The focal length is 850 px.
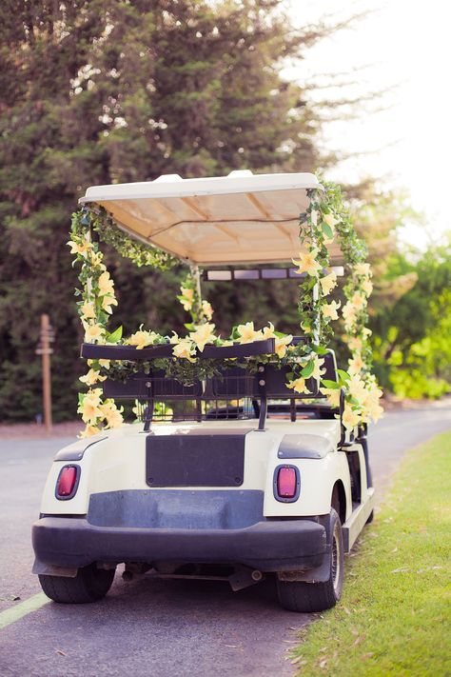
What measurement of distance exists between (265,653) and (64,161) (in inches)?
759

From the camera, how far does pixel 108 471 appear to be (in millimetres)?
5242

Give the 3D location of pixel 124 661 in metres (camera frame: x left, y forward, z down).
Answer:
(0.50, 4.23, 1.60)

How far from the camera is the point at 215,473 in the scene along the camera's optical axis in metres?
5.18

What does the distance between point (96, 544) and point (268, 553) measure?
0.98 m

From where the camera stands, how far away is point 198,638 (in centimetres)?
460

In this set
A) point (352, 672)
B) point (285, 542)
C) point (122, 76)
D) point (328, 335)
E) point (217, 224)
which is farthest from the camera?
point (122, 76)

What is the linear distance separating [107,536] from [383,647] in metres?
1.62

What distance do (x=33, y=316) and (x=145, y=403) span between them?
64.3 feet

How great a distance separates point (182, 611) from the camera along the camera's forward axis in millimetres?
5145

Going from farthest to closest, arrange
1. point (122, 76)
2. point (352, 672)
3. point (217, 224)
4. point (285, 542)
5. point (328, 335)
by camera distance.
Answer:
point (122, 76), point (217, 224), point (328, 335), point (285, 542), point (352, 672)

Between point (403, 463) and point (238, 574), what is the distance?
8.73m

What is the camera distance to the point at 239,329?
17.6ft

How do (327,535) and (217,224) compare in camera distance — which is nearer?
(327,535)

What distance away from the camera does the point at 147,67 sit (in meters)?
22.7

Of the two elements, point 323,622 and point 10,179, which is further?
point 10,179

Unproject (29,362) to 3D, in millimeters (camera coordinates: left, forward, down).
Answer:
(6076, 26422, 736)

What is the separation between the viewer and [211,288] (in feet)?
77.4

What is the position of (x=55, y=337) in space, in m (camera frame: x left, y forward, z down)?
(5.28, 26.55, -0.03)

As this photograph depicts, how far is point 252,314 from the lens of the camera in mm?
25531

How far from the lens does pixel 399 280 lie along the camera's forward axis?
97.7 feet

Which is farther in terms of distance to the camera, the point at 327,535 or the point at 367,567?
the point at 367,567

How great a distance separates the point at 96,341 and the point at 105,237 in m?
0.96
